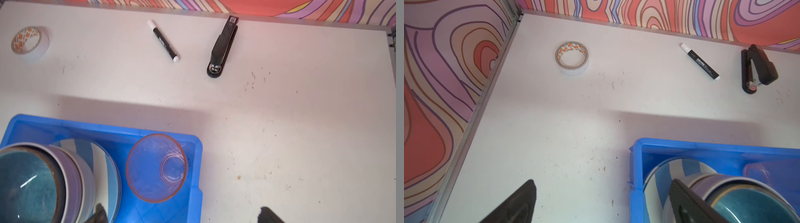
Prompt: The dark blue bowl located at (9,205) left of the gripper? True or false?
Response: true

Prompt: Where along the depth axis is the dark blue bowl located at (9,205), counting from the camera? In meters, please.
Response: ~0.264 metres

